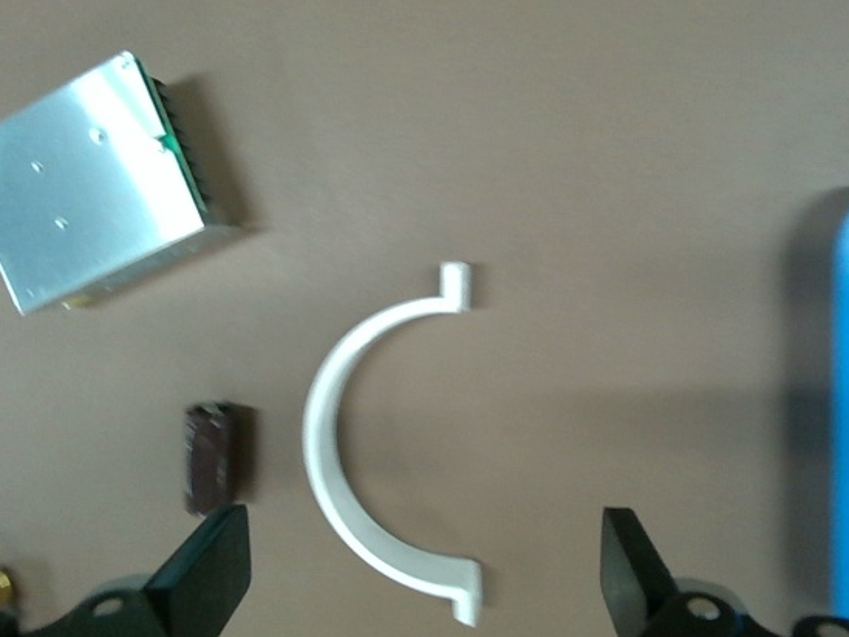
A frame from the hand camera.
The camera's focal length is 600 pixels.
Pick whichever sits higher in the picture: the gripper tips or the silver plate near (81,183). the silver plate near (81,183)
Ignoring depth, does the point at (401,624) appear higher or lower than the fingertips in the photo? lower
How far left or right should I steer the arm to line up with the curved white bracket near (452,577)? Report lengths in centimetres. 0.4 cm to the right
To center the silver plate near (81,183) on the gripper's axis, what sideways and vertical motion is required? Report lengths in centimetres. 19.7 cm to the left, 11.8 cm up
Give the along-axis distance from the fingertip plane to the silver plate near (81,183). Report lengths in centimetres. 16.9 cm
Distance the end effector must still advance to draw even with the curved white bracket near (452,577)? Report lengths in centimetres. 16.4 cm
